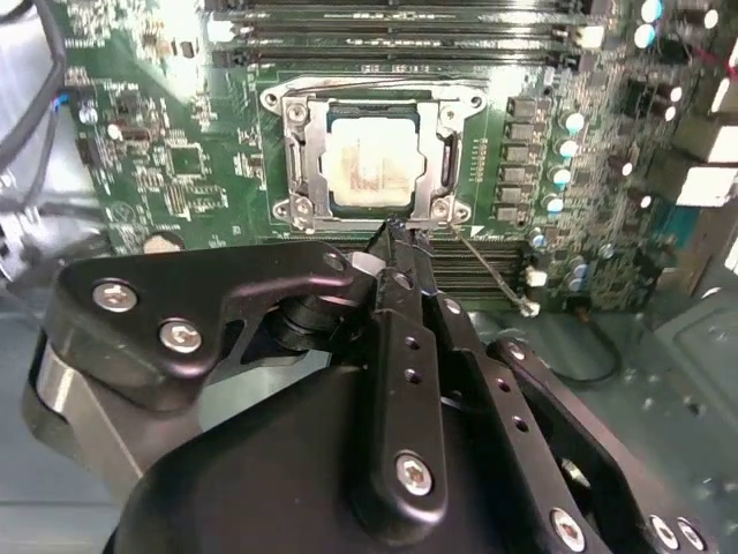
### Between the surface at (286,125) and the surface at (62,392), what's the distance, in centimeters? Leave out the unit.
16.5

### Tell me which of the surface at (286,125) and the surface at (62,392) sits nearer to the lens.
surface at (62,392)

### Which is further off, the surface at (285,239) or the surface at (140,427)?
surface at (285,239)

